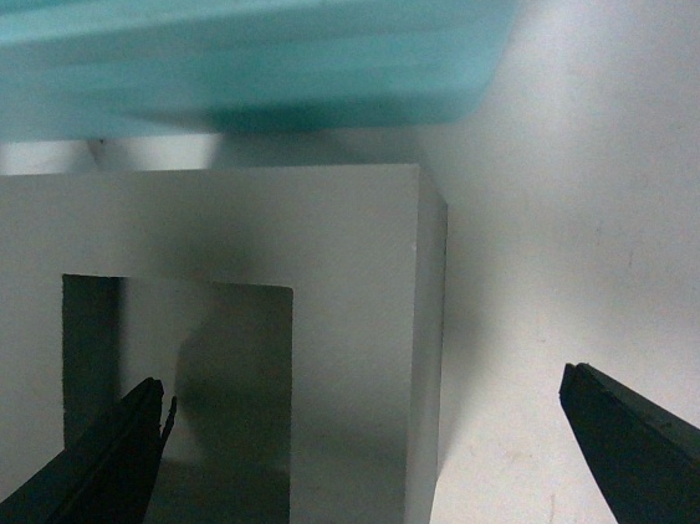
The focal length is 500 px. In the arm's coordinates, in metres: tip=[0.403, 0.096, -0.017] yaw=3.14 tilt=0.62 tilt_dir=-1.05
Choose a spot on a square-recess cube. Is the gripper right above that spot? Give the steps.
Square-recess cube: at (340, 267)
Where the gripper would land: (341, 382)
Error right in the picture ≈ 0.004 m
Error up in the picture ≈ 0.023 m
Picture right, in the arm's axes = (cos(yaw), sin(yaw)) = (cos(3.14), sin(3.14)) = (-1.000, 0.002)
Picture up, in the arm's axes = (-sin(yaw), cos(yaw)) = (-0.002, -1.000)
Move = error right × picture right + error up × picture up = 0.004 × (-1.000, 0.002) + 0.023 × (-0.002, -1.000) = (-0.004, -0.023) m
New position = tip + move = (0.403, 0.096) + (-0.004, -0.023) = (0.399, 0.073) m
Length of the move = √((-0.004)² + (-0.023)²) = 0.023 m
Lined up (within 0.02 m)? 0.023 ≥ 0.02, so no
